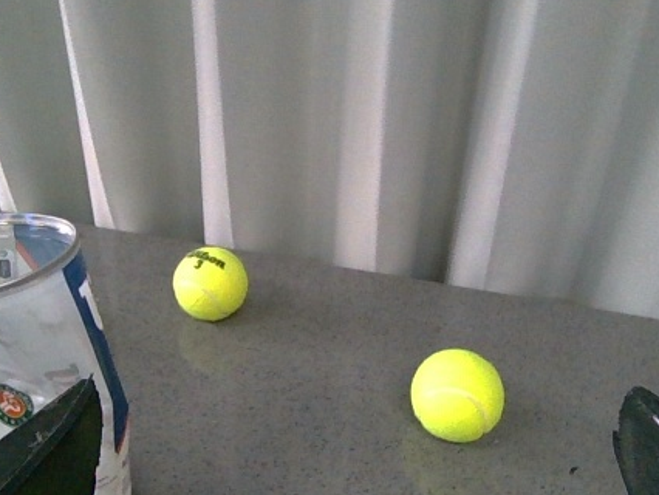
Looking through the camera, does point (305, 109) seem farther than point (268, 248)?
No

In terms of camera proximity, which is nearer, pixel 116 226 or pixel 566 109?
pixel 566 109

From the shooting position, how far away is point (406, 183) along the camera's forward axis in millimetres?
634

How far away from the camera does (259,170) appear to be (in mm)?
665

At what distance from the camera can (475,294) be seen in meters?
0.650

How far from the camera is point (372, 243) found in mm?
664

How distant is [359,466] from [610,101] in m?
0.400

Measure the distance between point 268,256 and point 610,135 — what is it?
367 mm

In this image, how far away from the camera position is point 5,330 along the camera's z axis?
0.258 m

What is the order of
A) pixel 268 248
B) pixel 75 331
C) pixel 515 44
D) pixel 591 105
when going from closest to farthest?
pixel 75 331, pixel 515 44, pixel 591 105, pixel 268 248

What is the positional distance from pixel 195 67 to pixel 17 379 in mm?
437

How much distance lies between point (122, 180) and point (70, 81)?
0.119 m

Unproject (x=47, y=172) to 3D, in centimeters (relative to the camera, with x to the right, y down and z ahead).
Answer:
(-34.3, -9.1, 73.2)

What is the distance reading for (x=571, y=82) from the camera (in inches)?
21.93

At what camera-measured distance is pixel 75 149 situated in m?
0.718

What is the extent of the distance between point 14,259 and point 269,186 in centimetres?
41.2

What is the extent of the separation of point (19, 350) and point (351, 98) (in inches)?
16.66

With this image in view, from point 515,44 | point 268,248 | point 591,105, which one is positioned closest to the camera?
point 515,44

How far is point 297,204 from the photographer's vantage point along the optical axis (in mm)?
700

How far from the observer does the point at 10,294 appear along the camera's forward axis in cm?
25.1

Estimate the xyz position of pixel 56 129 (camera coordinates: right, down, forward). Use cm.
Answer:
(-31.5, -13.7, 69.7)

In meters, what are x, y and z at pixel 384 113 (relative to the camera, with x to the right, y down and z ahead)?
(0.051, -0.126, 0.587)

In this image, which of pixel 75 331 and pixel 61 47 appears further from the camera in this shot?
pixel 61 47
